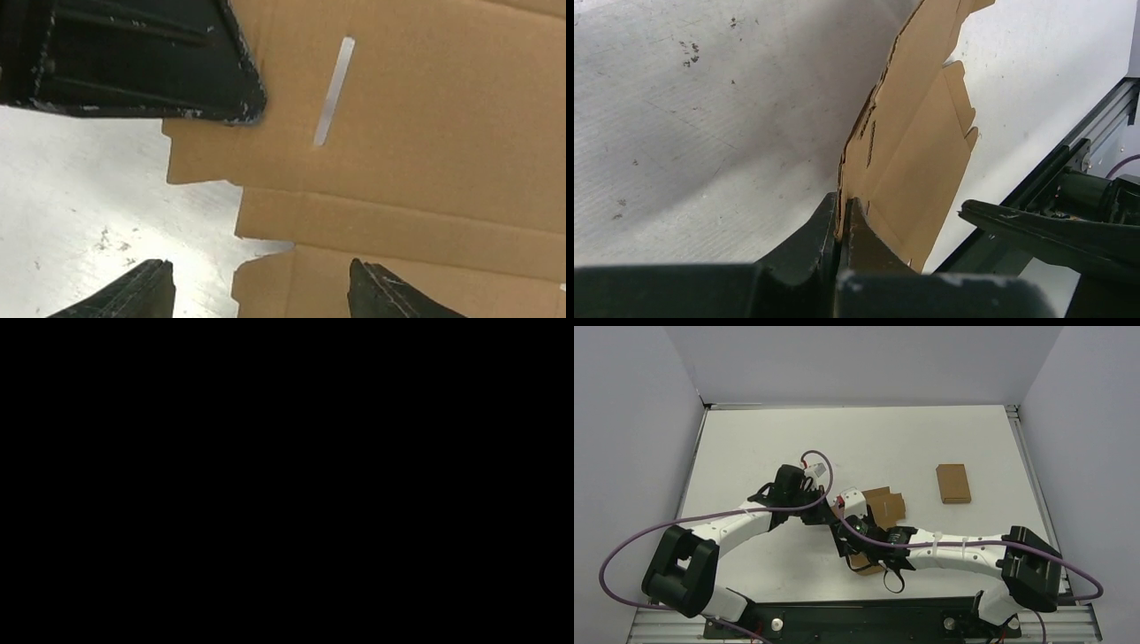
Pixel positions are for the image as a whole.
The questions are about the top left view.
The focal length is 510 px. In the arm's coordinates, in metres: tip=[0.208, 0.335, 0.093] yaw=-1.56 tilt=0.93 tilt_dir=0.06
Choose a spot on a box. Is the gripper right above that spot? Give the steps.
Box: at (470, 128)
Going straight down, the gripper lands at: (262, 244)
Offset right in the picture: about 0.076 m
Offset up in the picture: about 0.042 m
Picture right, in the arm's axes = (cos(yaw), sin(yaw)) = (cos(-1.56), sin(-1.56)) = (0.011, -1.000)
Picture up, in the arm's axes = (-sin(yaw), cos(yaw)) = (1.000, 0.011)
Move = offset right * picture right + offset up * picture up = 0.076 * (0.011, -1.000) + 0.042 * (1.000, 0.011) = (0.043, -0.076) m
New position = tip + move = (0.208, 0.335) + (0.043, -0.076) = (0.251, 0.259) m
Distance to move = sqrt(0.043^2 + (-0.076)^2) = 0.087 m
Lined up (within 0.02 m)? 0.087 >= 0.02, so no
